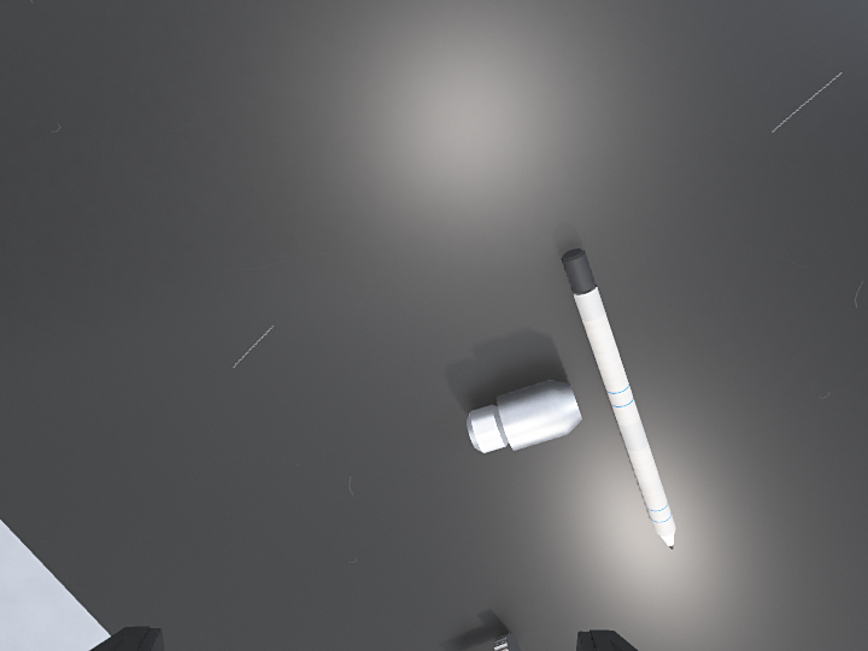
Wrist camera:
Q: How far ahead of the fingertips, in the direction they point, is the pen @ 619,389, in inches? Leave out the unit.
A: 4.8
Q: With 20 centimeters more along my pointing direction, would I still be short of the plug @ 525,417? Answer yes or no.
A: No.
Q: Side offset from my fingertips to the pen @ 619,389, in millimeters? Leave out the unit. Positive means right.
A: 83
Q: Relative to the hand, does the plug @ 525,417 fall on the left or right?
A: right
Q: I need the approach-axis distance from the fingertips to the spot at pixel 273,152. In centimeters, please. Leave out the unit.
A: 12.5
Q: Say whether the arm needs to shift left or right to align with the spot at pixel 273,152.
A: left
